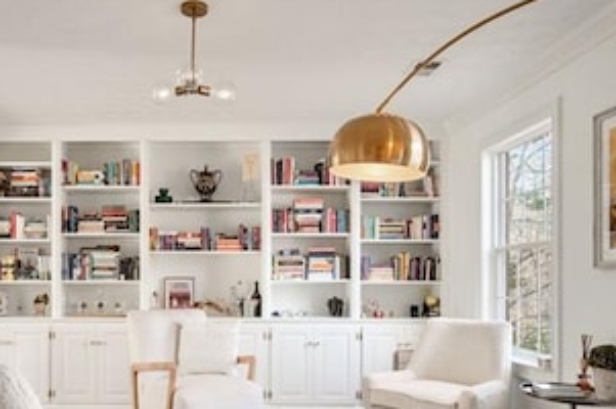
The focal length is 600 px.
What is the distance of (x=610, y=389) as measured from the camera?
3.13 metres

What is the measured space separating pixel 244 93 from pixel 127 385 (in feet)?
8.36

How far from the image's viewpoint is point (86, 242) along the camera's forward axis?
5260 millimetres

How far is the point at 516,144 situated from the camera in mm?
4668

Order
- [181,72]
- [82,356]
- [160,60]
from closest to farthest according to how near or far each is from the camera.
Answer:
[181,72]
[160,60]
[82,356]

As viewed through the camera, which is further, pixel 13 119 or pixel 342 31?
pixel 13 119

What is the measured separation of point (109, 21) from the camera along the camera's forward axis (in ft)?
10.2

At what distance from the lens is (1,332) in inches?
185

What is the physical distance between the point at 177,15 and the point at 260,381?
310cm

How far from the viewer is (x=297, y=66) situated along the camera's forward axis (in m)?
3.97

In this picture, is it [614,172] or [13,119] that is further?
[13,119]

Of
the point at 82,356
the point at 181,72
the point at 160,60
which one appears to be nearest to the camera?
the point at 181,72

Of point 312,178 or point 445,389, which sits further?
point 312,178

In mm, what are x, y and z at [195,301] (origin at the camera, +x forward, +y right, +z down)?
(5324, -1029, 883)

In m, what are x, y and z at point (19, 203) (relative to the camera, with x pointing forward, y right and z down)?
(5.19, -2.62, -0.02)

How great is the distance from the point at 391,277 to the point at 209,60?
262cm

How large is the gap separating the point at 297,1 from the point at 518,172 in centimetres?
235

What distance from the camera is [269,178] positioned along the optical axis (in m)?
5.30

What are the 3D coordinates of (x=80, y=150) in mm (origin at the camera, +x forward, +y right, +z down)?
(5336, -2071, -491)

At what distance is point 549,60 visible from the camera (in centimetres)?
401

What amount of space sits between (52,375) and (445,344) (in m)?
3.15

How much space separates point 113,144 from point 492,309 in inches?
136

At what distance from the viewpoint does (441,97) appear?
4810 mm
